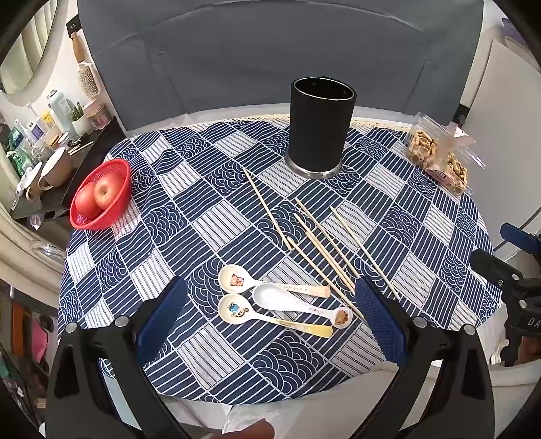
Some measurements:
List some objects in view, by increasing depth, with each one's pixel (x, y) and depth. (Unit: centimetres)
1. white plastic spoon: [233, 308]; 25.9 cm
2. black cylindrical container: [322, 108]; 26.4 cm
3. white plastic spoon: [267, 295]; 26.8 cm
4. white plastic spoon: [233, 279]; 28.4 cm
5. wooden chopstick: [328, 257]; 29.8 cm
6. red apple: [107, 188]; 30.5 cm
7. red plastic basket: [109, 216]; 30.8 cm

